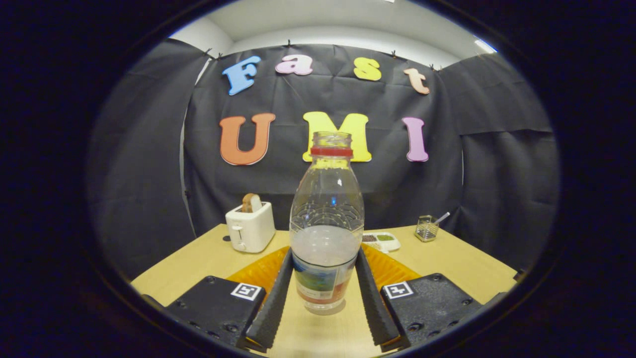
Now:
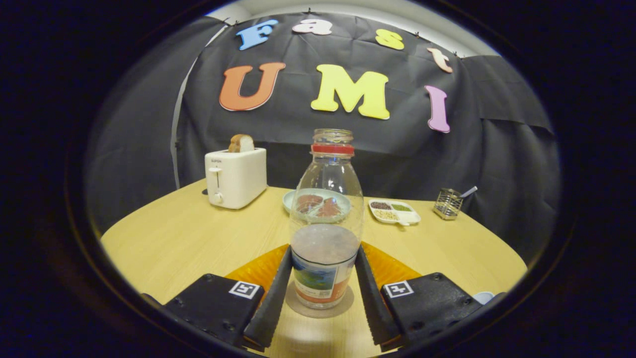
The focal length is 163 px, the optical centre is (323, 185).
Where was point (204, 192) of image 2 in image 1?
[225, 239]
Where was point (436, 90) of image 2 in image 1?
[412, 120]
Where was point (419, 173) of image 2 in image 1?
[403, 202]
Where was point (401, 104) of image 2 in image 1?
[381, 143]
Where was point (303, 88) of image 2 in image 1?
[294, 140]
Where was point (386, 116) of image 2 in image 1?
[369, 158]
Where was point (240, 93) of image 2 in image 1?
[239, 147]
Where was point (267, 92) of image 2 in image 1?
[263, 147]
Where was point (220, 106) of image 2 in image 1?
[223, 160]
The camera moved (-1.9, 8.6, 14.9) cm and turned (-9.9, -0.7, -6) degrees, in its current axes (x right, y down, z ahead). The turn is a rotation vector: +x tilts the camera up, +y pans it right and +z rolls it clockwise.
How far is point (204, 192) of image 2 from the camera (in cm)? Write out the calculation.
In image 1: (225, 239)
Lens distortion: too large to triangulate
Depth ≈ 46.2 cm
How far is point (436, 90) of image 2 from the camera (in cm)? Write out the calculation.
In image 1: (412, 120)
Lens distortion: too large to triangulate
Depth ≈ 63.1 cm
